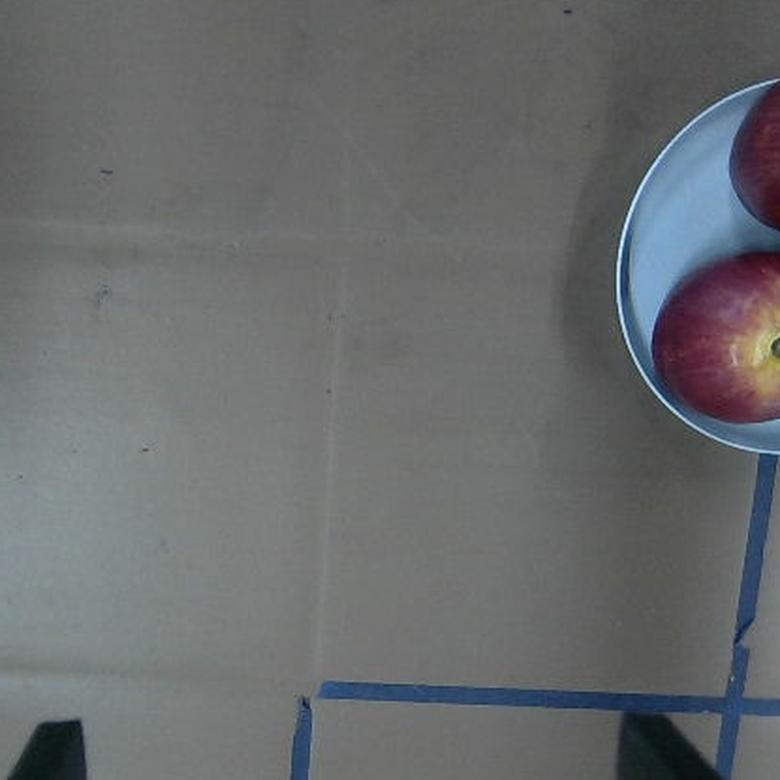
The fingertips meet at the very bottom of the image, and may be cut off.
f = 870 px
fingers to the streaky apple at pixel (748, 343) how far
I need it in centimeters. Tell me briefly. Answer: Approximately 30.9 cm.
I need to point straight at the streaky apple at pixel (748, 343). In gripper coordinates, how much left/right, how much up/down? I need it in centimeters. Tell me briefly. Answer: The gripper should go 19.3 cm right and 7.3 cm up.
